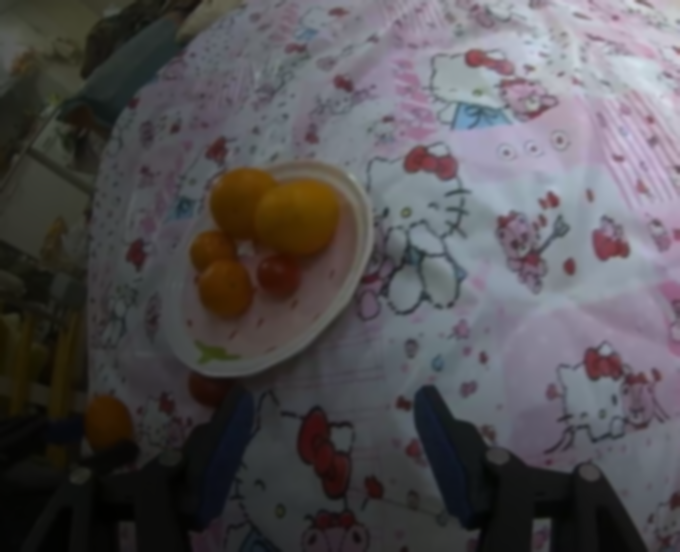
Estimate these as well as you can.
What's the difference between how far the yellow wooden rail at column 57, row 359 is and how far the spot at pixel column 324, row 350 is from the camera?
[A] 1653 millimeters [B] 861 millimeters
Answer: [B] 861 millimeters
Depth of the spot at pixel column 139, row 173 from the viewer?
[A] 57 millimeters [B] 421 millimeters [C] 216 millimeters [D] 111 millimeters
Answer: [B] 421 millimeters
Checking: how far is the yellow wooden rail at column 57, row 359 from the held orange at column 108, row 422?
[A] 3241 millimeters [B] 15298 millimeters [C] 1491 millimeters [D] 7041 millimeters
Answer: [C] 1491 millimeters
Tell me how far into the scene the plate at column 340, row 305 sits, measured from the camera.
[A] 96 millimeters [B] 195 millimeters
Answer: [B] 195 millimeters
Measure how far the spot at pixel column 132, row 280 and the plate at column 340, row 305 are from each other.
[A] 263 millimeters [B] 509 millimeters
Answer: [A] 263 millimeters
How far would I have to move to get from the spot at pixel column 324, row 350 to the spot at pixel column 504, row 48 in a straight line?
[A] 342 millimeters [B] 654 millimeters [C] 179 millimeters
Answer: [A] 342 millimeters
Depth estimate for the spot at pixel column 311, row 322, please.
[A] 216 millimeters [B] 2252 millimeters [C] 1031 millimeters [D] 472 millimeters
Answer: [A] 216 millimeters
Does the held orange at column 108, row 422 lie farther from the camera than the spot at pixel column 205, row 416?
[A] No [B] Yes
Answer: [A] No
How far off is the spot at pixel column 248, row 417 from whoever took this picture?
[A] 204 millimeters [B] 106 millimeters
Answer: [B] 106 millimeters
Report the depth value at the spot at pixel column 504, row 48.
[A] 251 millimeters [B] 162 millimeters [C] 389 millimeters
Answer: [A] 251 millimeters
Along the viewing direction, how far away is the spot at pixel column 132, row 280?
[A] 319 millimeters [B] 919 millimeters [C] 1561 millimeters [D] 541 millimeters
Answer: [A] 319 millimeters
